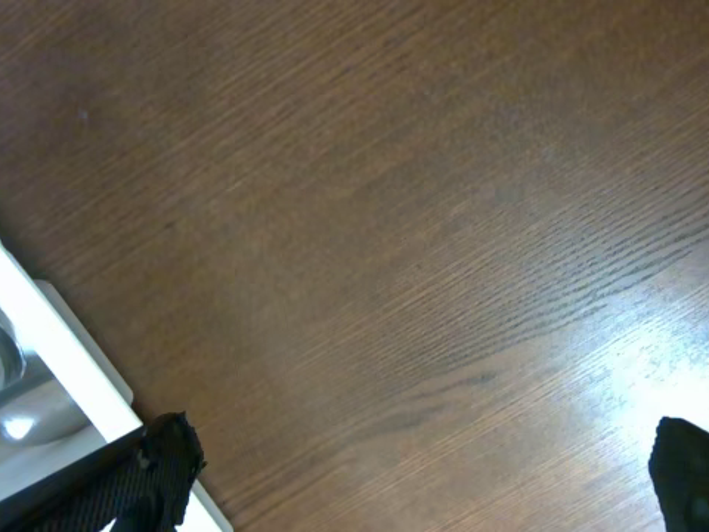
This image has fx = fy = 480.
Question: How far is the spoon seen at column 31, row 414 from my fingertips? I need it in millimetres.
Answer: roughly 258 mm

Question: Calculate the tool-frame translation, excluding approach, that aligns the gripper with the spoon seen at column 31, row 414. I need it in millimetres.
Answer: 204 mm left and 103 mm down

